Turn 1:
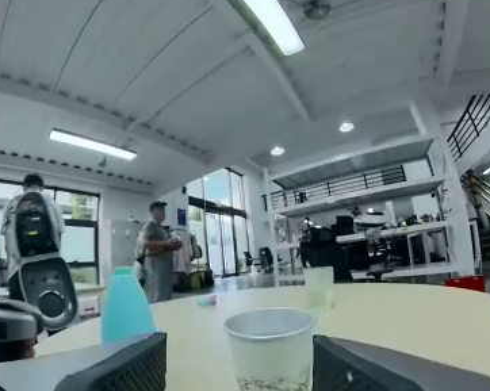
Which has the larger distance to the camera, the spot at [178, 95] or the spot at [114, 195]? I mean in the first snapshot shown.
the spot at [114, 195]

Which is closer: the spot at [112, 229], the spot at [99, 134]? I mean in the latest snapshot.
the spot at [99, 134]

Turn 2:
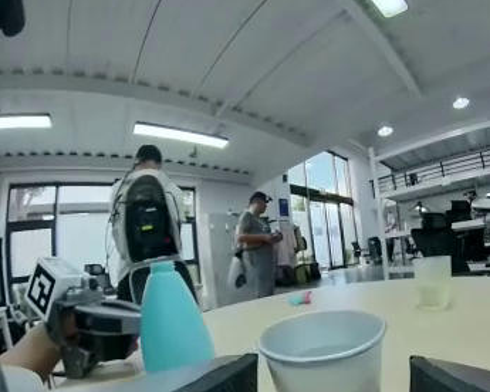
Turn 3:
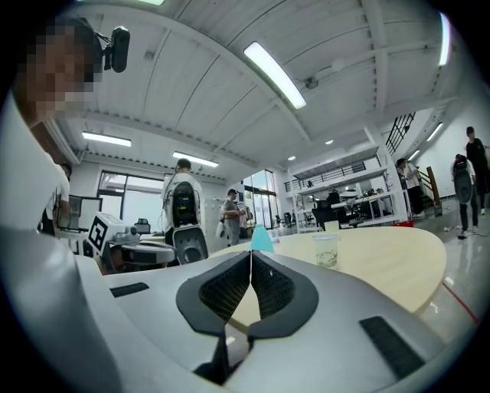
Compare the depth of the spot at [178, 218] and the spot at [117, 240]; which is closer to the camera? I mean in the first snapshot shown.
the spot at [117, 240]

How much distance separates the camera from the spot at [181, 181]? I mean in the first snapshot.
14.2 feet

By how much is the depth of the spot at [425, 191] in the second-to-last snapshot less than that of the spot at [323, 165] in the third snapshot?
1.4 feet

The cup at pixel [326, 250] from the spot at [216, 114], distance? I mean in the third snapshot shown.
8.2 feet

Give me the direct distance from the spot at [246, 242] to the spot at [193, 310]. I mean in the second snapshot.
7.3 feet

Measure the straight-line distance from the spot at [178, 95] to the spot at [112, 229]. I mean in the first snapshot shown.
8.4 feet

